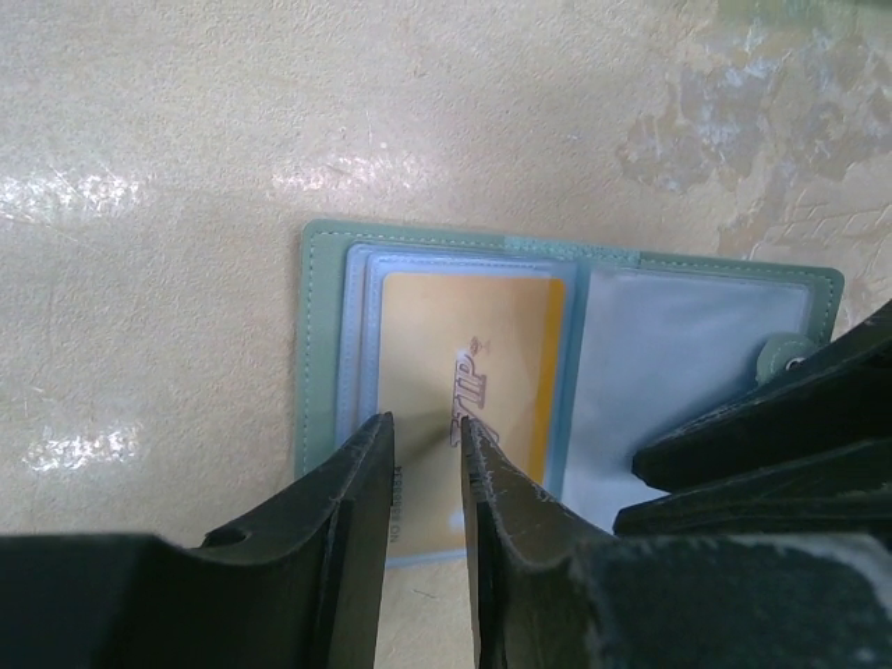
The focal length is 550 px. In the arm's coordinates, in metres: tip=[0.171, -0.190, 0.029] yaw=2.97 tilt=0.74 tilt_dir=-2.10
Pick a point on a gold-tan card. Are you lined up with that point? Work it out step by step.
Gold-tan card: pixel (468, 342)
Going straight down, the gripper lands at: (411, 413)
Gap right in the picture: about 0.018 m
Gap up in the picture: about 0.021 m
Picture right, in the arm's axes = (cos(yaw), sin(yaw)) = (cos(2.97), sin(2.97)) = (-0.985, 0.171)
Picture up, in the arm's axes = (-sin(yaw), cos(yaw)) = (-0.171, -0.985)
Move = gap right * picture right + gap up * picture up = 0.018 * (-0.985, 0.171) + 0.021 * (-0.171, -0.985) = (-0.021, -0.018) m
Target = tip + move = (0.171, -0.190) + (-0.021, -0.018) = (0.150, -0.208) m
Distance to move = sqrt((-0.021)^2 + (-0.018)^2) = 0.028 m
Lined up (within 0.02 m)? 0.028 >= 0.02, so no
